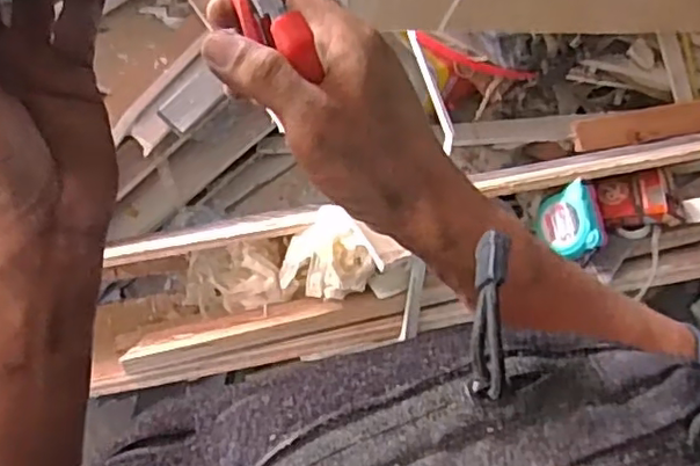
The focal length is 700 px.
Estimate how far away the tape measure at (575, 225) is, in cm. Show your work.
Opposite edges: (551, 194), (589, 257)
Real span: about 7.4 cm
Apparent span = sqrt((589 - 551)^2 + (257 - 194)^2) = 74 px
Depth = focal length * real span / apparent span = 700 * 7.4 / 74 = 70.0 cm
